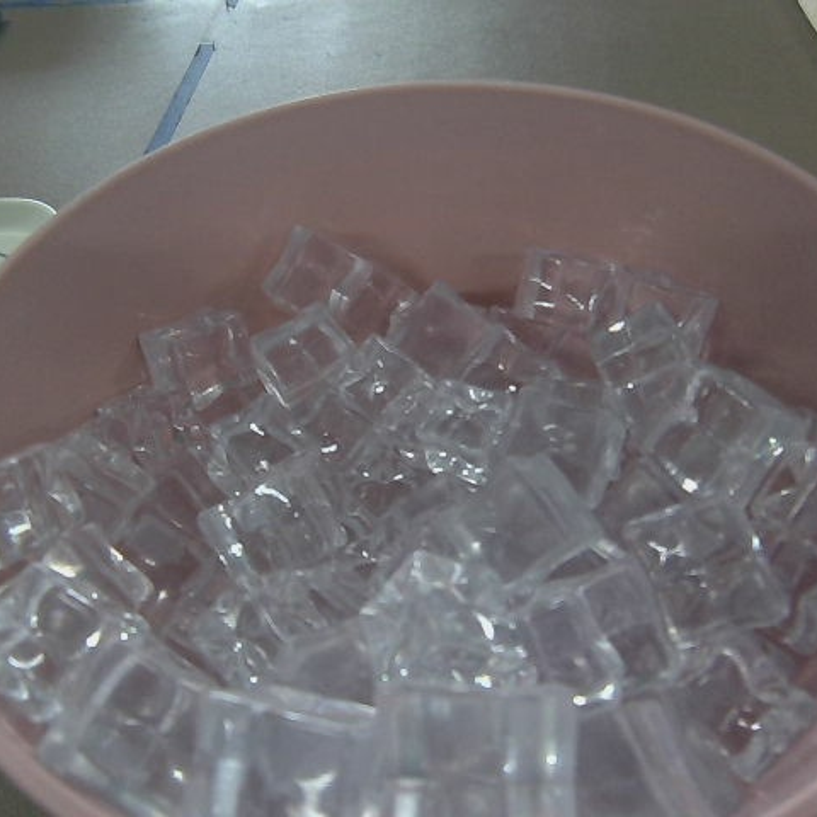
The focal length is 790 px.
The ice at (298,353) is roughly 1.0 inches across.
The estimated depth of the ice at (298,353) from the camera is 8.4 inches.
